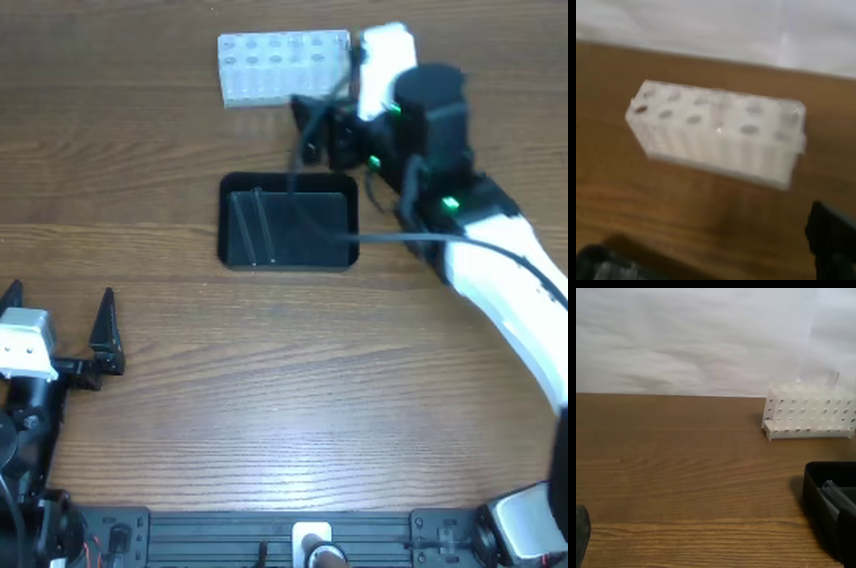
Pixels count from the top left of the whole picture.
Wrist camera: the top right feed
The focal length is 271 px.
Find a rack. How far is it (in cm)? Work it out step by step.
Location: (715, 132)
Endpoints: (629, 106), (804, 149)
Size in pixels = sqrt((804 - 629)^2 + (149 - 106)^2) = 180 px
True size ≈ 18.8 cm
Depth = focal length * true size / size in pixels = 271 * 18.8 / 180 = 28.3 cm
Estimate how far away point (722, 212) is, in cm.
30.9
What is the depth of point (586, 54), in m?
0.534
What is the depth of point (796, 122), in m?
0.254
